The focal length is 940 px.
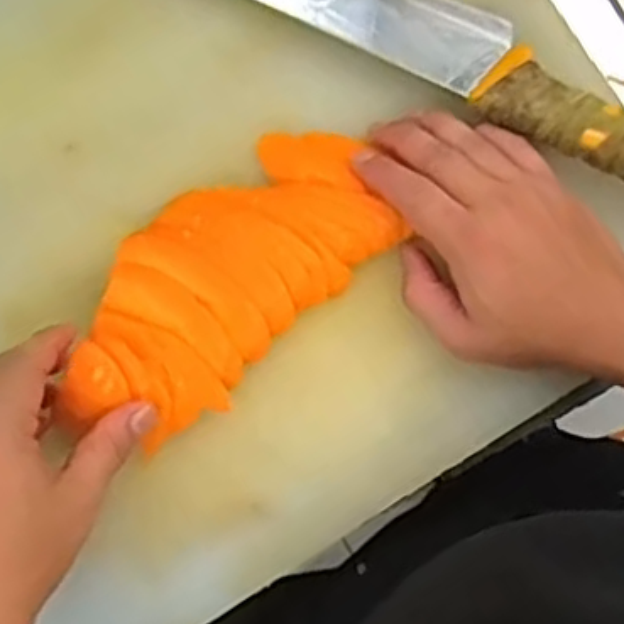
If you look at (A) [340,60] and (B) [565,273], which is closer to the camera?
(B) [565,273]

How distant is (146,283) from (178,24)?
0.457ft

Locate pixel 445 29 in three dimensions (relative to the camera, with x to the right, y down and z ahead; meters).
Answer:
(0.069, -0.146, 0.479)

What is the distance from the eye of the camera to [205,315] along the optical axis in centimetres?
45.1

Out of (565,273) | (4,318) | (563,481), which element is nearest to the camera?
(565,273)

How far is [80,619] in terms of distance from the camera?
1.473 feet

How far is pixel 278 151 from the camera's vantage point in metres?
0.476

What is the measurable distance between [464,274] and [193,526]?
0.578 ft

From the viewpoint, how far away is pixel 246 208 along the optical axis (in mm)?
461

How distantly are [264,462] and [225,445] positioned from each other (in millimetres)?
21

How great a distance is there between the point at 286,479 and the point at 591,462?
0.587ft

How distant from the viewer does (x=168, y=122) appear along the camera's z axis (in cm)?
48.2

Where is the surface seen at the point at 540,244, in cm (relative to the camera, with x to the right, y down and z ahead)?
(10.2, -3.1, 42.1)

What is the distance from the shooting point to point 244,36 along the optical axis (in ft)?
1.576

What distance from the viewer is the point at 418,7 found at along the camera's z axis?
1.577 ft

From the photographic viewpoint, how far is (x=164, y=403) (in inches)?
17.40

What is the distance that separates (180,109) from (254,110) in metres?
0.039

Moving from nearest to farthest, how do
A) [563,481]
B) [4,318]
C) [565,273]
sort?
[565,273] → [4,318] → [563,481]

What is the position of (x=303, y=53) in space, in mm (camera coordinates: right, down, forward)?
(-4, -134, 479)

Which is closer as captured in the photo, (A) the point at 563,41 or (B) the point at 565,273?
(B) the point at 565,273

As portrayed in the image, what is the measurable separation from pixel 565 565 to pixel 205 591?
192mm

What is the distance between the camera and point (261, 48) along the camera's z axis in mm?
480
